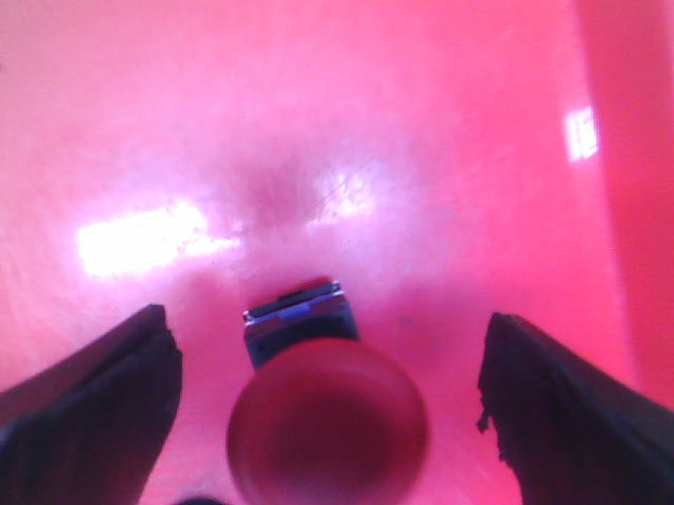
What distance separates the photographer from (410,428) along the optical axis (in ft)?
0.317

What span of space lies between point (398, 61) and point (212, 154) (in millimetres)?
66

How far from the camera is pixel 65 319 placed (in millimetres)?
158

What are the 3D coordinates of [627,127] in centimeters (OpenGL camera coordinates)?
(9.1, 3.2, -16.5)

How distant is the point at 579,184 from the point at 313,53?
9.8cm

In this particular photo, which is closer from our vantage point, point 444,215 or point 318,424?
point 318,424

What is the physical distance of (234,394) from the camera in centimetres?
16.4

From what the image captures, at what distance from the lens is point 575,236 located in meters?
0.175

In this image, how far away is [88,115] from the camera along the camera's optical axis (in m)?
0.156

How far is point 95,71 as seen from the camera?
0.156 metres

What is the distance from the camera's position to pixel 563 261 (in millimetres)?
175

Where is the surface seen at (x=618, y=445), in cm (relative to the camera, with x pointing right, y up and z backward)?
(3.7, -2.8, -6.8)

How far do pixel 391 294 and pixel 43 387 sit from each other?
112 millimetres

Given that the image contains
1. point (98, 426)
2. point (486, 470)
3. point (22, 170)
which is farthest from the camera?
point (486, 470)

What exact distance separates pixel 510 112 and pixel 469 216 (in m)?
0.037

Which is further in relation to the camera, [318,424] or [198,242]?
[198,242]

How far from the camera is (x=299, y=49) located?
0.531 ft

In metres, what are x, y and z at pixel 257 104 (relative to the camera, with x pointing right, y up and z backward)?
(-0.025, 0.039, -0.161)

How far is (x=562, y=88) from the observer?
0.564 feet

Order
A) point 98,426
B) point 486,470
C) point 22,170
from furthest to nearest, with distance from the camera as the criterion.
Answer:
point 486,470 > point 22,170 > point 98,426

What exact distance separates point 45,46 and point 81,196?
0.045m
